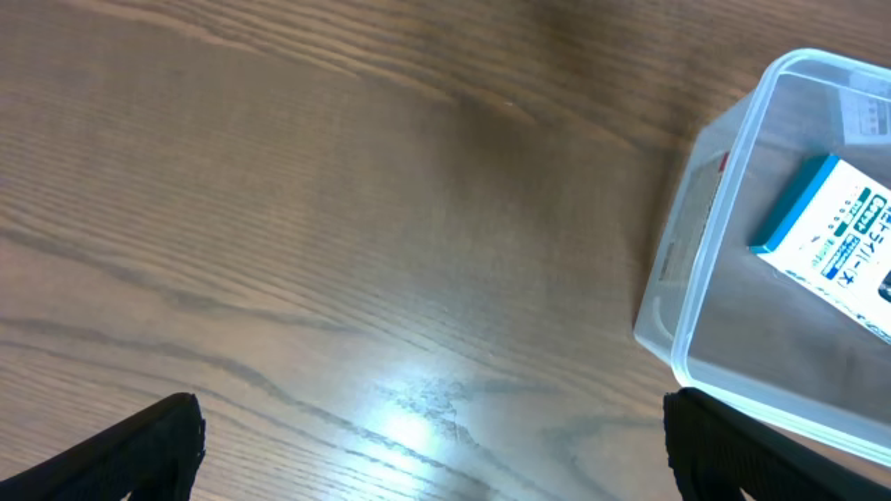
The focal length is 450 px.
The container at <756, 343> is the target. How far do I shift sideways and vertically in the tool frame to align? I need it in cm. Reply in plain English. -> The in-plane displacement from the gripper axis to the container at <756, 343> amounts to 22 centimetres to the right and 12 centimetres down.
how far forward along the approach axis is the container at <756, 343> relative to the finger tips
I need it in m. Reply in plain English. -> Measured along the approach axis, the fingertips are short of the container at <756, 343> by 0.19 metres.
